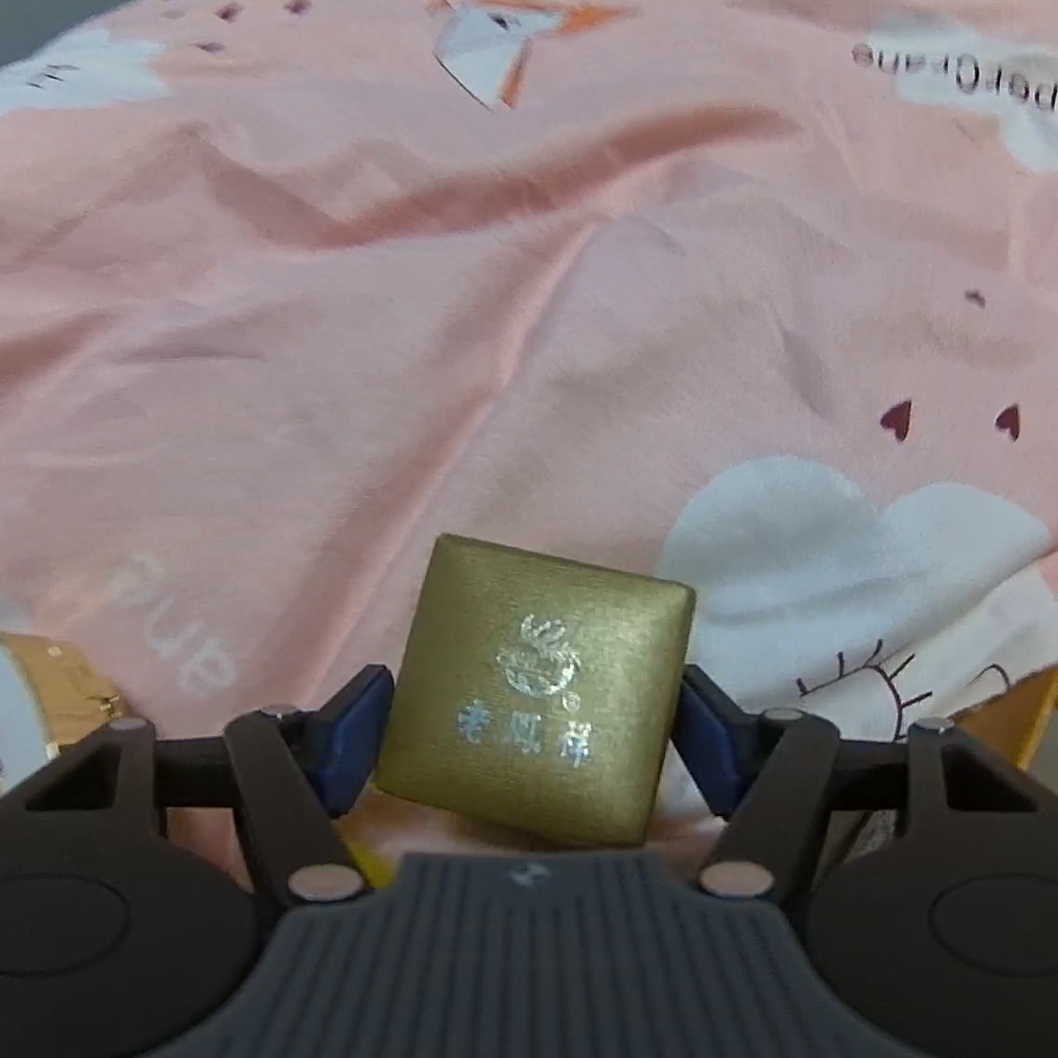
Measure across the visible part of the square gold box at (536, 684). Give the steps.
Physical span ≈ 5.4 cm
Edge pixels: (504, 827), (566, 559)
Span in pixels = √((566 − 504)² + (827 − 559)²) = 275 px
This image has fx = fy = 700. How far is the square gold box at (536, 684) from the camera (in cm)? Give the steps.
Depth = focal length × physical span / span in pixels = 700 × 5.4 / 275 = 13.7 cm
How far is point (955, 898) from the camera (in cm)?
4.9
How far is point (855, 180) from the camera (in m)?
0.255
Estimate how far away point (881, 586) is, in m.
0.185
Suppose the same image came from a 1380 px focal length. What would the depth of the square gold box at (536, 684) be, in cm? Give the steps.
Depth = focal length × physical span / span in pixels = 1380 × 5.4 / 275 = 27.1 cm
